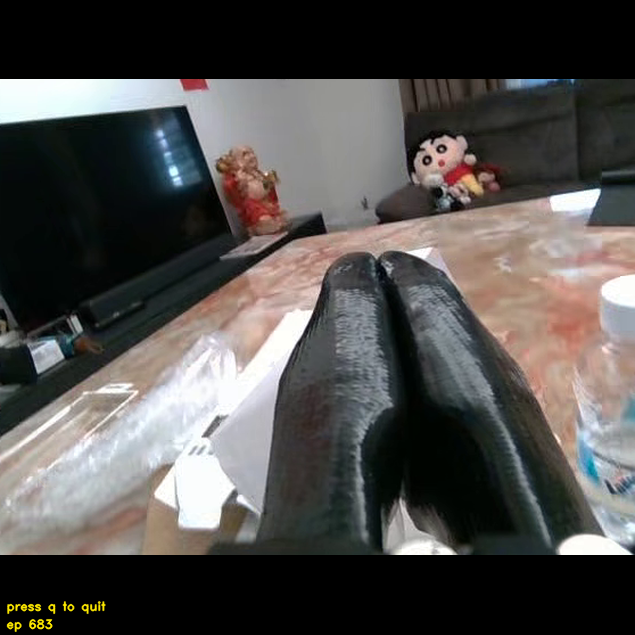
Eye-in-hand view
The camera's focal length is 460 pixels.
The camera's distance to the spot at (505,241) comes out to 678 mm.
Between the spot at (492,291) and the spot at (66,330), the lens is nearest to the spot at (492,291).
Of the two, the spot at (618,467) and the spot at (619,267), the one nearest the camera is the spot at (618,467).
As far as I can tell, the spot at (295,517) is 61 mm from the camera.
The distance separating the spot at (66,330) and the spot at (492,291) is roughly 1369 mm.
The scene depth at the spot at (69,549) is 344 mm.
